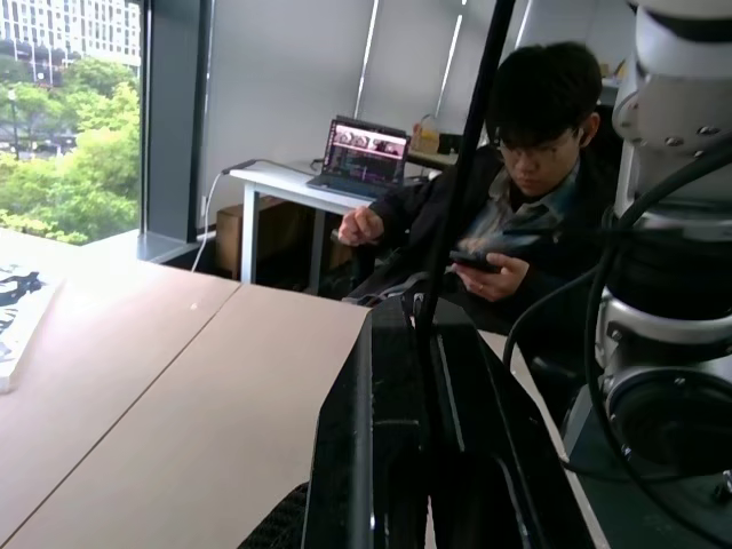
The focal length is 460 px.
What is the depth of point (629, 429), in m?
0.243
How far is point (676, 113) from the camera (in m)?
0.187
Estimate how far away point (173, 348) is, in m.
0.476
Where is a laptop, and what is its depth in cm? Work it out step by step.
Pixel: (364, 159)
Edge pixels: (324, 151), (402, 169)
Size in the image = sqrt((402 - 324)^2 + (169 - 151)^2) = 80 px
Real size: about 27.8 cm
Depth = focal length * real size / size in the image = 460 * 27.8 / 80 = 159.8 cm
